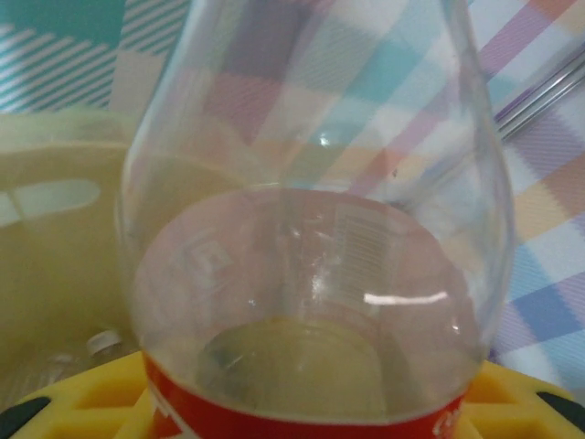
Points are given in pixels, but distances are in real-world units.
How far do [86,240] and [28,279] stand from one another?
0.144ft

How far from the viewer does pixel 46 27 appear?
10.55 inches

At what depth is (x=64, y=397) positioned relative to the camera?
62 mm

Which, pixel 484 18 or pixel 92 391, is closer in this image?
pixel 92 391

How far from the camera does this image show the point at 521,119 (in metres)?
0.667

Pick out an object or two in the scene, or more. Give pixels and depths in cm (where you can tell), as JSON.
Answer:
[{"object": "red-labelled bottle", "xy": [311, 275]}, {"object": "bin", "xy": [46, 256], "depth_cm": 22.1}]

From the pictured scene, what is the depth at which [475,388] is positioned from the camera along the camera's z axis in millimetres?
66

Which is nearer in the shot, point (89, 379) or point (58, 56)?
point (89, 379)

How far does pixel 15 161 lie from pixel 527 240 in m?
0.802

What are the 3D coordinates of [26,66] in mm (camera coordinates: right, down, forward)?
(-210, -124, 286)

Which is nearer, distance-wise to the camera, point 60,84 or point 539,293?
point 60,84

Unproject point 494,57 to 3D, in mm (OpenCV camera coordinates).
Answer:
(299, -235, 511)

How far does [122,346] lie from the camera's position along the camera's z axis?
0.373 m

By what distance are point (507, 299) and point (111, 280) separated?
29.48 inches

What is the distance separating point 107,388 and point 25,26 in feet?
1.009

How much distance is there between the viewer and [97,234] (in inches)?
9.12

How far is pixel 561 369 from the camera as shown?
661mm

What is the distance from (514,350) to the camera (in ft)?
2.382
